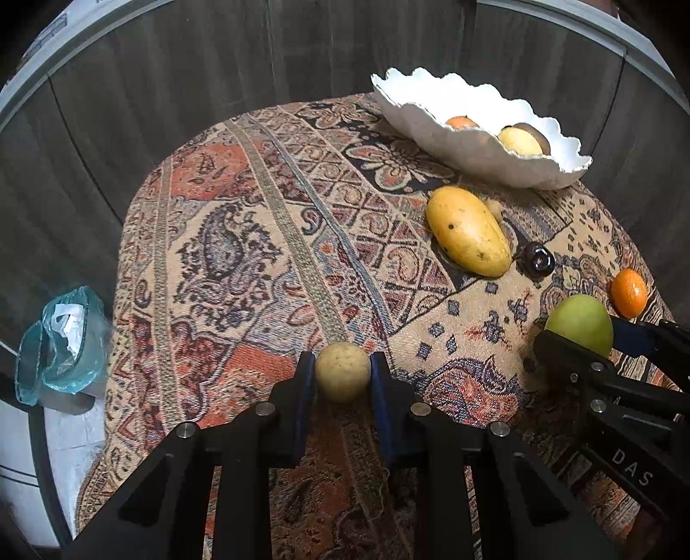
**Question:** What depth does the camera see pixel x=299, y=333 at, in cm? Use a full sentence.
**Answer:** Pixel x=299, y=333 appears at a camera distance of 14.4 cm.

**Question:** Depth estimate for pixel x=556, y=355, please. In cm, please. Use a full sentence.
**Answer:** Measured from the camera, pixel x=556, y=355 is 10.0 cm away.

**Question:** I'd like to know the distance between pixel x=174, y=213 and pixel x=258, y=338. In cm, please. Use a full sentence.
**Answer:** The distance from pixel x=174, y=213 to pixel x=258, y=338 is 15.9 cm.

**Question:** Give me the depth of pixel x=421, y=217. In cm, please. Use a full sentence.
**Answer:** Measured from the camera, pixel x=421, y=217 is 19.5 cm away.

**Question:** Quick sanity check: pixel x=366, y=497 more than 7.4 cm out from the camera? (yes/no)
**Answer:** Yes.

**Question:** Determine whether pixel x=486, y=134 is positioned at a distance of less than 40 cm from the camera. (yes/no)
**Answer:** Yes.

